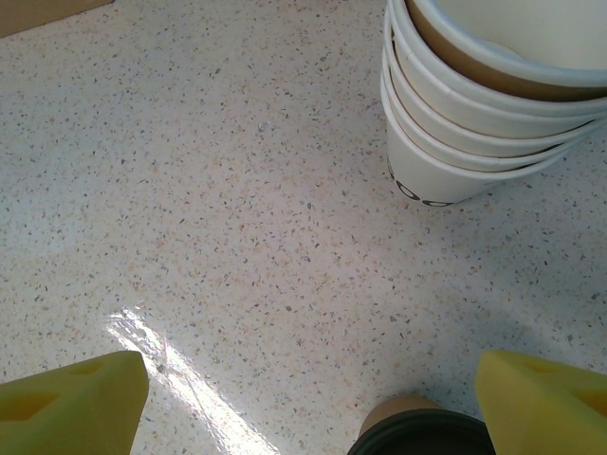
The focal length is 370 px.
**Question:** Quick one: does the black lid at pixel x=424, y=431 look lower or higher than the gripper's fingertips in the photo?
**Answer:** lower

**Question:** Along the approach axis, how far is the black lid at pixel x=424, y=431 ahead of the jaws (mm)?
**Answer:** roughly 30 millimeters

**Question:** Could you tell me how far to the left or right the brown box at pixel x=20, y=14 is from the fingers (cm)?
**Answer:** left 24.4 centimeters

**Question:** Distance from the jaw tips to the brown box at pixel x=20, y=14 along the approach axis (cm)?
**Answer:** roughly 29.2 centimeters

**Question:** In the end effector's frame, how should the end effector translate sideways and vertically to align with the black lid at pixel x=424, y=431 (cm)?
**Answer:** right 4.7 centimeters and down 6.7 centimeters

